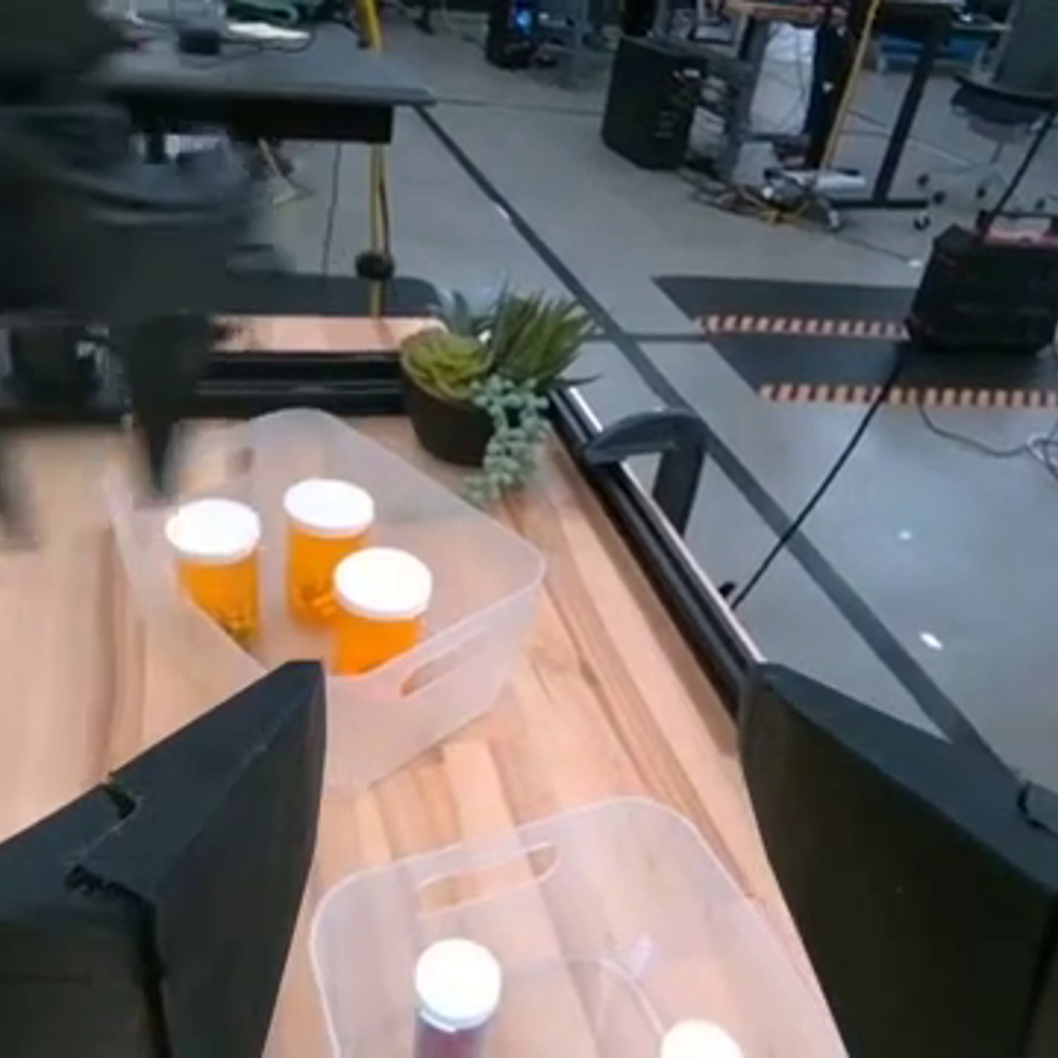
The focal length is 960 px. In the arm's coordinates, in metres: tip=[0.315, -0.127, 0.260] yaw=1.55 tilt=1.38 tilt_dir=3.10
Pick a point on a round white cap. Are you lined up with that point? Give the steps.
Round white cap: at (456, 968)
Spot straight below the gripper: below the picture
Offset right in the picture ≈ 0.014 m
Offset up in the picture ≈ 0.099 m
Picture right, in the arm's axes = (cos(yaw), sin(yaw)) = (cos(1.55), sin(1.55)) = (0.021, 1.000)
Picture up, in the arm's axes = (-sin(yaw), cos(yaw)) = (-1.000, 0.021)
Move = offset right · picture right + offset up · picture up = 0.014 · (0.021, 1.000) + 0.099 · (-1.000, 0.021) = (-0.099, 0.016) m
Target = tip + move = (0.315, -0.127) + (-0.099, 0.016) = (0.216, -0.111) m
Length of the move = √((-0.099)² + 0.016²) = 0.100 m
Lined up (within 0.02 m)? 0.100 ≥ 0.02, so no
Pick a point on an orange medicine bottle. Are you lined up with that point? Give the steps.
Orange medicine bottle: at (327, 504)
Spot straight below the gripper: below the picture
Offset right in the picture ≈ -0.055 m
Offset up in the picture ≈ 0.344 m
Picture right, in the arm's axes = (cos(yaw), sin(yaw)) = (cos(1.55), sin(1.55)) = (0.021, 1.000)
Picture up, in the arm's axes = (-sin(yaw), cos(yaw)) = (-1.000, 0.021)
Move = offset right · picture right + offset up · picture up = -0.055 · (0.021, 1.000) + 0.344 · (-1.000, 0.021) = (-0.345, -0.048) m
Target = tip + move = (0.315, -0.127) + (-0.345, -0.048) = (-0.030, -0.175) m
Length of the move = √((-0.345)² + (-0.048)²) = 0.348 m
Lined up (within 0.02 m)? 0.348 ≥ 0.02, so no
